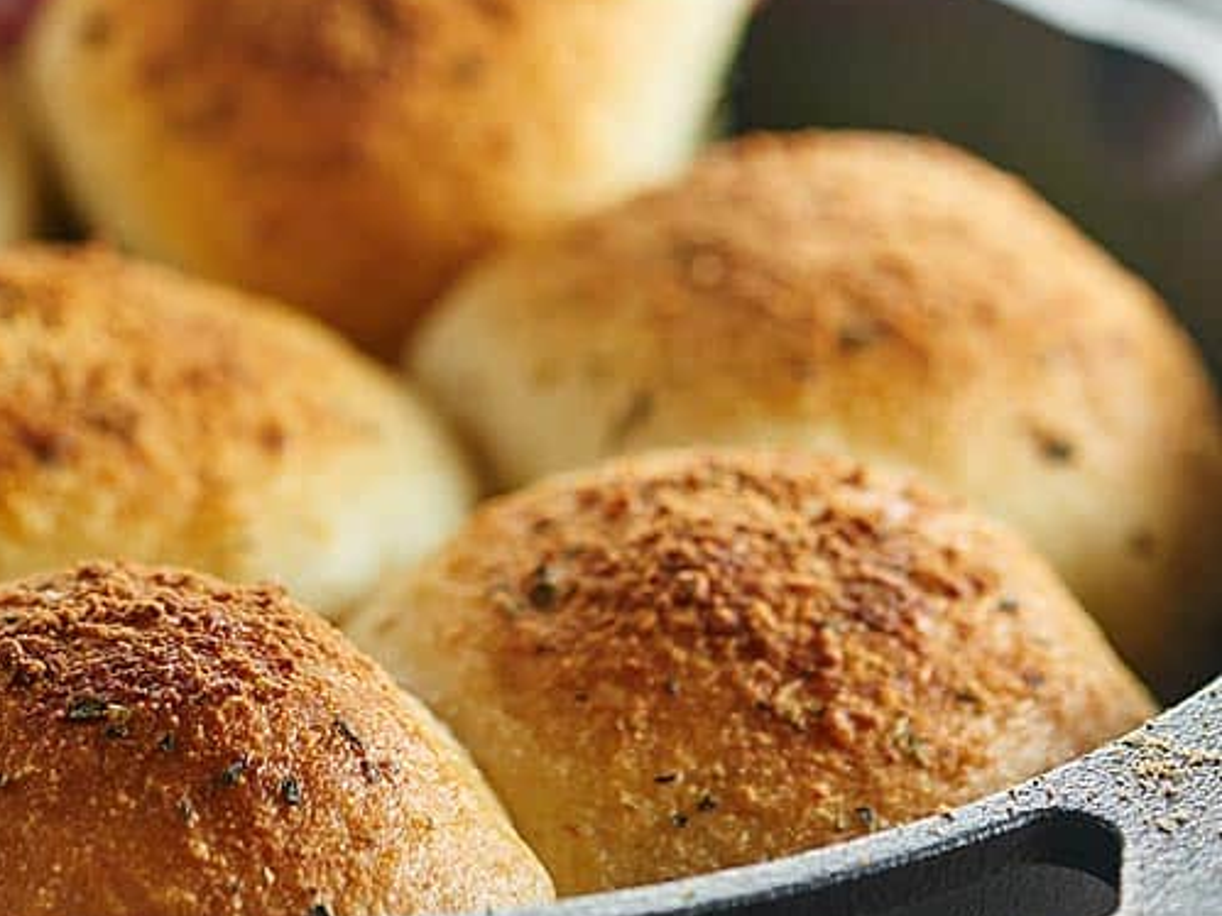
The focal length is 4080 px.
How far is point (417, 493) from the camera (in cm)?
43.3
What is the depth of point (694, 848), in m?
0.374
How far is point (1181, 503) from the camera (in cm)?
44.0
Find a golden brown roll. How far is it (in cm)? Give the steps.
Position in the image: (740, 657)
Endpoints: (351, 628), (1144, 694)
Span in the image = √((1144 − 351)² + (694 − 628)²) = 796 px
True span ≈ 7.5 cm
Distance from the camera = focal length × true span / span in the image = 4080 × 7.5 / 796 = 38.4 cm
